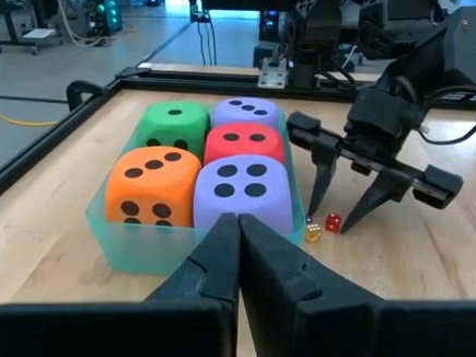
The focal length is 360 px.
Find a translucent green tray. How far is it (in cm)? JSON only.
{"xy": [146, 249], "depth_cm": 30.5}
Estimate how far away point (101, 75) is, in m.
3.430
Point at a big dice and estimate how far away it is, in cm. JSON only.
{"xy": [238, 138], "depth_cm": 37.3}
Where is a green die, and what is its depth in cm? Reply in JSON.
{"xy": [174, 125], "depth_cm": 40.9}
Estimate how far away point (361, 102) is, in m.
0.336
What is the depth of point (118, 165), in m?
0.333
